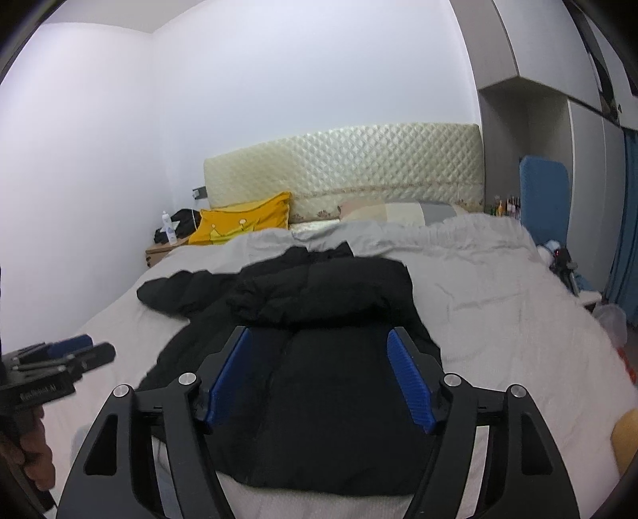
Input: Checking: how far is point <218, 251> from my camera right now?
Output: Approximately 0.993 m.
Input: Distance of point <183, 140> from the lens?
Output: Approximately 1.420 m.
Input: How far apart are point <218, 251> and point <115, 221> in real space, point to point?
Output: Approximately 0.904 m.
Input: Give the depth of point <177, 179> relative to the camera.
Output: Approximately 1.568 m.
